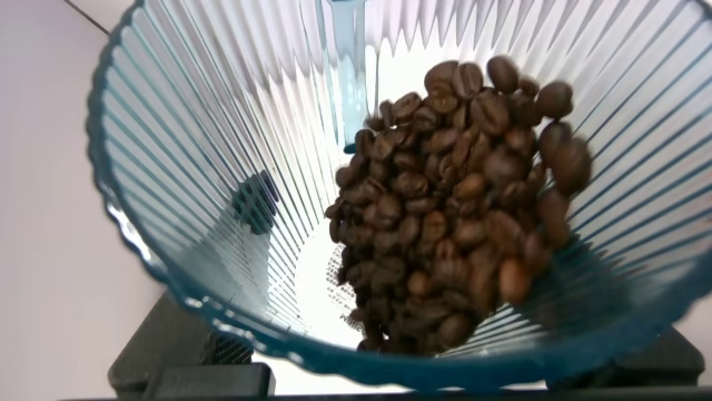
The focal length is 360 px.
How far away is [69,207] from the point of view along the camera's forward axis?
336mm

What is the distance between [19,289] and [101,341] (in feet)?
0.27

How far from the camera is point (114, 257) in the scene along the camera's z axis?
1.186ft

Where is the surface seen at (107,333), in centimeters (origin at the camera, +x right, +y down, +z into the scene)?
(-23.0, 12.8, 33.9)

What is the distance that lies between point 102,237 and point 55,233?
4.1cm

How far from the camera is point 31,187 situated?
314 millimetres

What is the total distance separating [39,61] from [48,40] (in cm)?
2.9

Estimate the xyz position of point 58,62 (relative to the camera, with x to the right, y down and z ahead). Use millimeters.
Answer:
(-295, -138, 360)

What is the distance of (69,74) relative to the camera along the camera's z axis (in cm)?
36.7

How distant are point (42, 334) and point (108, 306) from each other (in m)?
0.06

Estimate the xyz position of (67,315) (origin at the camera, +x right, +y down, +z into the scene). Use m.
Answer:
(-0.248, 0.103, 0.313)

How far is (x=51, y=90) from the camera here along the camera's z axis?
1.142 ft

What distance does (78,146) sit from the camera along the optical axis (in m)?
0.36

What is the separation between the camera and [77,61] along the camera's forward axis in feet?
1.24

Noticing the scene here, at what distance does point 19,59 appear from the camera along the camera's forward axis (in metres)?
0.33

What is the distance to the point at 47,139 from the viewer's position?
334 millimetres

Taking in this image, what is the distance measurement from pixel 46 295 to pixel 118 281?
0.201 ft

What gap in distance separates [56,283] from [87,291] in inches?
1.05
